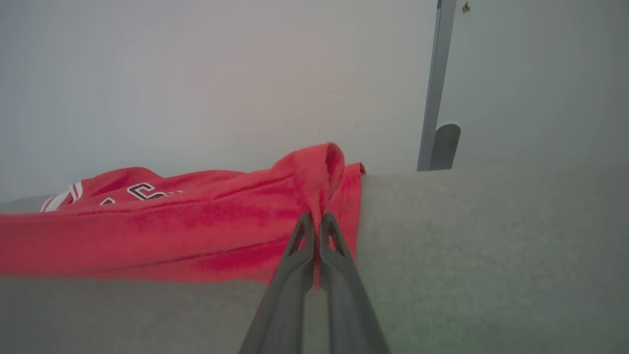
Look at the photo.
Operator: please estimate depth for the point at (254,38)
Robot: ~0.319 m
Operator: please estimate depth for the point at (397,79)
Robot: ~0.351 m
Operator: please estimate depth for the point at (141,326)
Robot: ~0.174 m
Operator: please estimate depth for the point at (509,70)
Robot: ~0.387 m
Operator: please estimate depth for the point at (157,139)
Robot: ~0.468 m
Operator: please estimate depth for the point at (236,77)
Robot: ~0.362 m
